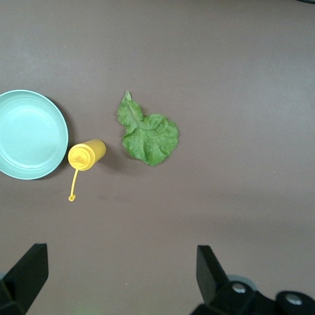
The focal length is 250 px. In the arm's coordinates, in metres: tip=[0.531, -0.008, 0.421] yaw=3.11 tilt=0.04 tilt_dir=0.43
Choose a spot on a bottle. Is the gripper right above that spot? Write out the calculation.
Bottle: at (85, 157)
Spot straight below the gripper: (141, 160)
Offset right in the picture ~ -0.091 m
Offset up in the picture ~ 0.026 m
Picture right, in the arm's axes = (cos(yaw), sin(yaw)) = (cos(3.11), sin(3.11)) = (-1.000, 0.032)
Picture up, in the arm's axes = (-sin(yaw), cos(yaw)) = (-0.032, -1.000)
Move = offset right * picture right + offset up * picture up = -0.091 * (-1.000, 0.032) + 0.026 * (-0.032, -1.000) = (0.090, -0.029) m
Goal = tip + move = (0.531, -0.008) + (0.090, -0.029) = (0.621, -0.037) m
Length of the move = sqrt(0.090**2 + (-0.029)**2) = 0.095 m
Lined up (within 0.02 m)? 0.095 >= 0.02, so no
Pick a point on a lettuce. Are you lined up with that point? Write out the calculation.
Lettuce: at (148, 133)
Spot straight below the gripper: (141, 160)
Offset right in the picture ~ 0.016 m
Offset up in the picture ~ 0.061 m
Picture right, in the arm's axes = (cos(yaw), sin(yaw)) = (cos(3.11), sin(3.11)) = (-1.000, 0.032)
Picture up, in the arm's axes = (-sin(yaw), cos(yaw)) = (-0.032, -1.000)
Move = offset right * picture right + offset up * picture up = 0.016 * (-1.000, 0.032) + 0.061 * (-0.032, -1.000) = (-0.018, -0.060) m
Goal = tip + move = (0.531, -0.008) + (-0.018, -0.060) = (0.513, -0.068) m
Length of the move = sqrt((-0.018)**2 + (-0.060)**2) = 0.063 m
Lined up (within 0.02 m)? 0.063 >= 0.02, so no
